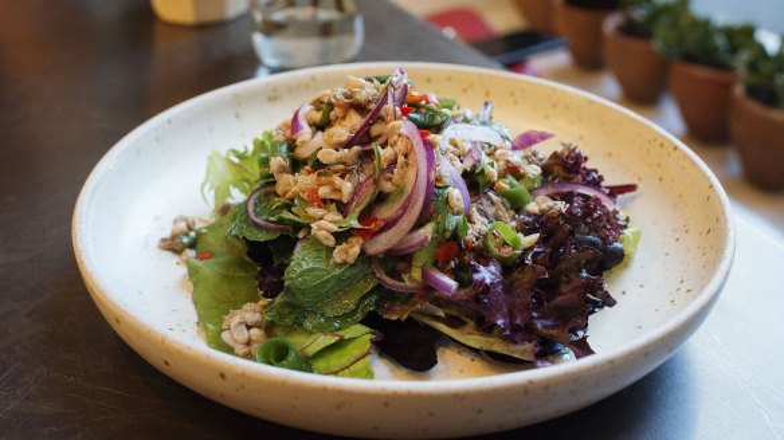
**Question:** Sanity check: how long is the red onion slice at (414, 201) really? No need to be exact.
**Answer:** 2 inches

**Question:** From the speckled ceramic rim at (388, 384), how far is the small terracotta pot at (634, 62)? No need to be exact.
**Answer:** 32 inches

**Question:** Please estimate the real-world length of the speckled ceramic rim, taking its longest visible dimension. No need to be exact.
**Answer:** 9 inches

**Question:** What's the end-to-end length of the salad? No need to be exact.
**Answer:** 8 inches

